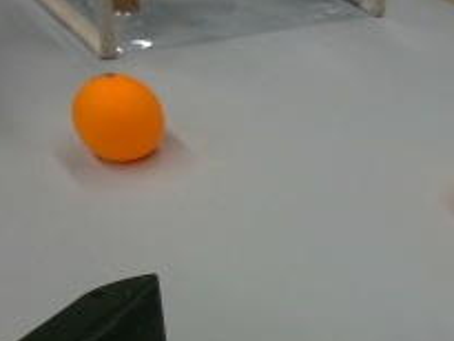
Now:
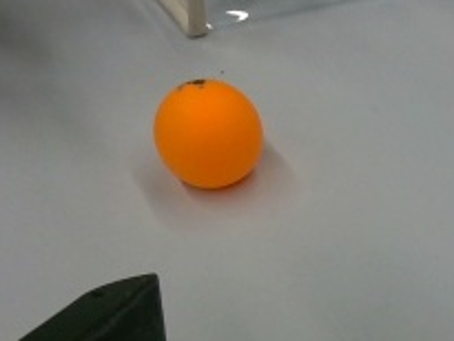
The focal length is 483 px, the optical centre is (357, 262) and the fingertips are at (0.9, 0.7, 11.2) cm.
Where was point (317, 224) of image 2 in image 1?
[212, 185]
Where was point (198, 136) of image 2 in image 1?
[110, 113]
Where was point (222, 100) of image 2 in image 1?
[131, 89]
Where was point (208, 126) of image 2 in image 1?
[118, 106]
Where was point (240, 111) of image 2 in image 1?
[146, 99]
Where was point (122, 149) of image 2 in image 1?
[41, 135]
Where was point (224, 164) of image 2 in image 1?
[134, 140]
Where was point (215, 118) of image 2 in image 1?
[125, 102]
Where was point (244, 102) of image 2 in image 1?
[150, 93]
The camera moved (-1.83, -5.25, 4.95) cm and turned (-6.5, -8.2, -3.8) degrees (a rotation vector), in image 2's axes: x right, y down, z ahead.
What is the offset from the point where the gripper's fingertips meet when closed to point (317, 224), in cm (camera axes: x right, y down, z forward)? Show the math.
Same point in image 1: (212, 185)
Lens distortion: small
Without the rotation = (212, 185) rotated by (6.5, 8.2, 3.8) degrees = (289, 124)
Parallax in y = 124 - 224 = -100 px
Pixels from centre = 124 - 262 = -138 px
Depth = (focal length · move down - pixels from centre · move ahead) / parallax = (483 · (-5.25) - (-138) · 4.95) / (-100) = (-2535.75 - (-683.1)) / (-100) = -1852.65 / (-100) = 18.5 cm
Right of the camera = (x - centre x) · depth / focal length = (317 - 357) · 18.5 / 483 = -1.5 cm
Down from the camera = (y - centre y) · depth / focal length = (224 - 262) · 18.5 / 483 = -1.5 cm
Offset = (right, down, depth) - fingertips = (-1.5, -1.5, 18.5) - (0.9, 0.7, 11.2) = (-2.4, -2.2, 7.3) cm
Is that point where the fingertips would close? no
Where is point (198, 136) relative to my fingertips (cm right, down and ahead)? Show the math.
Same point in image 1: (110, 113)
Lens distortion: small
Without the rotation = (110, 113) rotated by (6.5, 8.2, 3.8) degrees = (195, 48)
Parallax in y = 48 - 136 = -88 px
Pixels from centre = 48 - 262 = -214 px
Depth = (focal length · move down - pixels from centre · move ahead) / parallax = (483 · (-5.25) - (-214) · 4.95) / (-88) = (-2535.75 - (-1059.3)) / (-88) = -1476.45 / (-88) = 16.8 cm
Right of the camera = (x - centre x) · depth / focal length = (198 - 357) · 16.8 / 483 = -5.5 cm
Down from the camera = (y - centre y) · depth / focal length = (136 - 262) · 16.8 / 483 = -4.4 cm
Offset = (right, down, depth) - fingertips = (-5.5, -4.4, 16.8) - (0.9, 0.7, 11.2) = (-6.4, -5.1, 5.6) cm
Is that point where the fingertips would close? no
